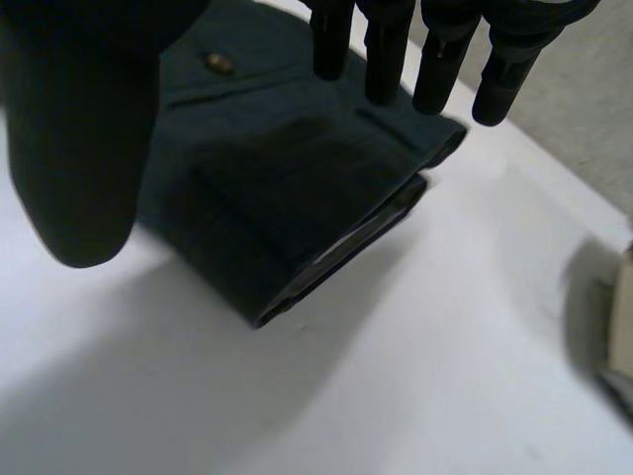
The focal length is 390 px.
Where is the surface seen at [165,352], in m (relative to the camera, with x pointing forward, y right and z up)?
(0.139, -0.053, -0.042)

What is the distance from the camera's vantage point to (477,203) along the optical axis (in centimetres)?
33.0

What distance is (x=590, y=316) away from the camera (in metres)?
0.297

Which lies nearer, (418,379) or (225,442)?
(225,442)

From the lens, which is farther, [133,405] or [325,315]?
[325,315]

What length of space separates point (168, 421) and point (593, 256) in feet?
1.356

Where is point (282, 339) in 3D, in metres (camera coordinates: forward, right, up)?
(0.164, -0.013, -0.044)

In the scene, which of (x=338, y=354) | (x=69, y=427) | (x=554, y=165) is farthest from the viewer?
(x=554, y=165)

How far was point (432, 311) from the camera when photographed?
0.218m

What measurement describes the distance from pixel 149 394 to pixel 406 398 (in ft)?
0.352

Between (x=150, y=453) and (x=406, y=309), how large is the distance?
0.451 ft

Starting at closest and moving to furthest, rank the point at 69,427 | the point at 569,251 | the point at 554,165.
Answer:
1. the point at 69,427
2. the point at 569,251
3. the point at 554,165

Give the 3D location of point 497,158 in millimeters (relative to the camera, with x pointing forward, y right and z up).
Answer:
(432, 205, 84)

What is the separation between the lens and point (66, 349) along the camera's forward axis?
125 millimetres

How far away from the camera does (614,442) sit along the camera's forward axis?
0.218 meters

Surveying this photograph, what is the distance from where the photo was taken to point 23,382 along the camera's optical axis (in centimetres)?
11.5

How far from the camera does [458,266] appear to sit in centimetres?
25.7

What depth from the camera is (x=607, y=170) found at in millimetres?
539

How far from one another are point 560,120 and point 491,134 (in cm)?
14.8

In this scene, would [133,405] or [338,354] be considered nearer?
[133,405]

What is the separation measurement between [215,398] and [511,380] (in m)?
0.163

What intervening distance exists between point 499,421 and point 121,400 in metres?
0.171

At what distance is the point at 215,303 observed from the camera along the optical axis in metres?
0.160
